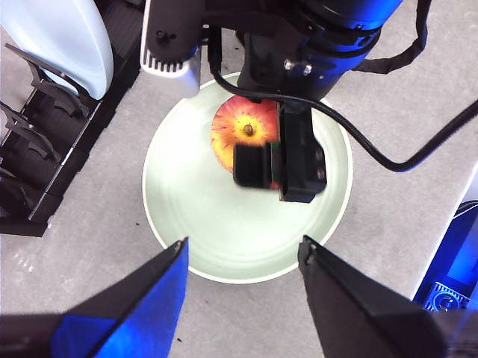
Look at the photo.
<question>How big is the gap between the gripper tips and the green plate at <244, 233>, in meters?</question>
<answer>0.189 m</answer>
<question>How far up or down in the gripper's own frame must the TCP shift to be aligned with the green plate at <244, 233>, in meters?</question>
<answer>down: 0.088 m</answer>
